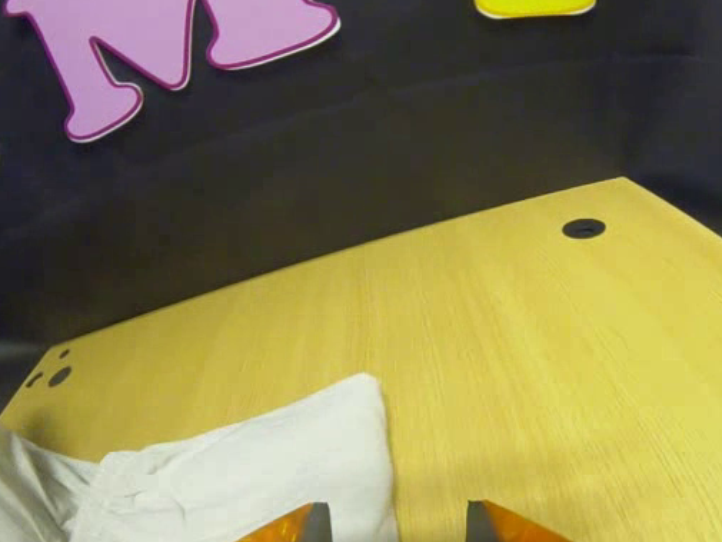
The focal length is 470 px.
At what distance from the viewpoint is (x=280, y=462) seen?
0.352m

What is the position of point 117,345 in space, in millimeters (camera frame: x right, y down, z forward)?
(-453, 144, 753)

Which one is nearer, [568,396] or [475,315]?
[568,396]

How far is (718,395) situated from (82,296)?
973 millimetres

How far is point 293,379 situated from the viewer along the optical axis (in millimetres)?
497

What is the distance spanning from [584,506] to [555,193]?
0.556m

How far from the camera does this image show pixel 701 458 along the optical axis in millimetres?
228

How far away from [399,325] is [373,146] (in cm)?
28.7

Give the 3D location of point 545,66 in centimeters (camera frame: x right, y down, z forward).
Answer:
(24.1, -32.1, 52.7)

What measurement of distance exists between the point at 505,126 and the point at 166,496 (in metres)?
0.651

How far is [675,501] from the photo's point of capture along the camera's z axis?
21.1cm

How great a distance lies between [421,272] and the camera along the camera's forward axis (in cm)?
60.3

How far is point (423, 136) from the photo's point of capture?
1.994 ft

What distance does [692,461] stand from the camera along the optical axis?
0.756ft

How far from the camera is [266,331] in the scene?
0.610 m

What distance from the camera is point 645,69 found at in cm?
50.9

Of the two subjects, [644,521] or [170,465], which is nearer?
[644,521]

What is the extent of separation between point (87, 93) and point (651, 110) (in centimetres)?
81.8

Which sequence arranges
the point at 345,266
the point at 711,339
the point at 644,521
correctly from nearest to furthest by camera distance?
1. the point at 644,521
2. the point at 711,339
3. the point at 345,266

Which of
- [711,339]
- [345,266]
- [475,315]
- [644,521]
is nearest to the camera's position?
[644,521]

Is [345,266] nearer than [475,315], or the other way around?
[475,315]

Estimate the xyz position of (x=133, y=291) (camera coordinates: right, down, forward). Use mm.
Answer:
(-422, 33, 775)

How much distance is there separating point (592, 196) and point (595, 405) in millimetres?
431
